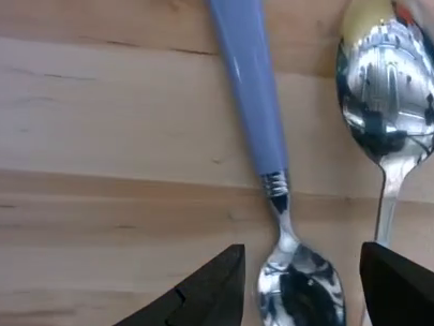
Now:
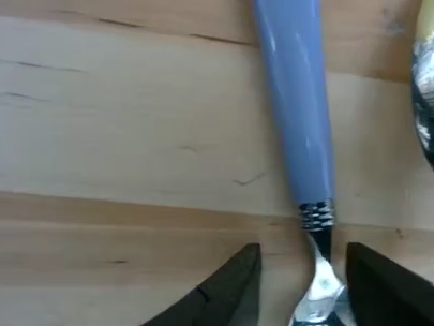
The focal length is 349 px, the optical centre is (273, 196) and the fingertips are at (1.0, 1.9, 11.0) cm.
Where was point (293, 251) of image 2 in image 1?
[260, 217]
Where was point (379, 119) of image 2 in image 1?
[321, 108]
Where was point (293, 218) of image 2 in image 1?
[258, 189]
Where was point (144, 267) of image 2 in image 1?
[144, 232]
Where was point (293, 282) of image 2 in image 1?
[262, 243]
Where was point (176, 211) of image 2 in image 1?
[167, 185]
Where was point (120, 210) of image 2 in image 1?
[125, 185]
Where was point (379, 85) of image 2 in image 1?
[320, 81]
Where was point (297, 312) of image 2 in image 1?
[265, 265]
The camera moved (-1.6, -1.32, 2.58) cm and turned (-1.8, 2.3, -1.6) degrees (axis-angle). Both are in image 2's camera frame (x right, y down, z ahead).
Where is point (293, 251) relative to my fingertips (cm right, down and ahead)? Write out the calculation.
Same point in image 1: (260, 217)
Lens distortion: small
With the camera's turn undone = (260, 217) rotated by (1.8, -2.3, 1.6) degrees = (246, 205)
Shift in x = 246 - 293 = -47 px
Pixels from centre = 246 - 273 = -27 px
Depth = (focal length * move right - pixels from centre * move ahead) / shift = (349 * (-1.6) - (-27) * 2.58) / (-47) = (-558.4 - (-69.66)) / (-47) = -488.74 / (-47) = 10.4 cm
Right of the camera = (x - centre x) * depth / focal length = (293 - 273) * 10.4 / 349 = 0.6 cm
Down from the camera = (y - centre y) * depth / focal length = (251 - 196) * 10.4 / 349 = 1.6 cm
From the fingertips = (right, down, depth) - fingertips = (0.6, 1.6, 10.4) - (1.0, 1.9, 11.0) = (-0.4, -0.3, -0.6) cm
If I closed now, would that point be between the fingertips? yes
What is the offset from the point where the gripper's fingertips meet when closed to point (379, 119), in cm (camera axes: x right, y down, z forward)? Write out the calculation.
Same point in image 1: (321, 108)
Lens distortion: small
With the camera's turn undone = (321, 108) rotated by (1.8, -2.3, 1.6) degrees = (310, 98)
Shift in x = 310 - 379 = -69 px
Pixels from centre = 310 - 273 = 37 px
Depth = (focal length * move right - pixels from centre * move ahead) / shift = (349 * (-1.6) - 37 * 2.58) / (-69) = (-558.4 - 95.46) / (-69) = -653.86 / (-69) = 9.5 cm
Right of the camera = (x - centre x) * depth / focal length = (379 - 273) * 9.5 / 349 = 2.9 cm
Down from the camera = (y - centre y) * depth / focal length = (119 - 196) * 9.5 / 349 = -2.1 cm
From the fingertips = (right, down, depth) - fingertips = (2.9, -2.1, 9.5) - (1.0, 1.9, 11.0) = (1.9, -4.0, -1.5) cm
If I closed now, would that point be between the fingertips? no
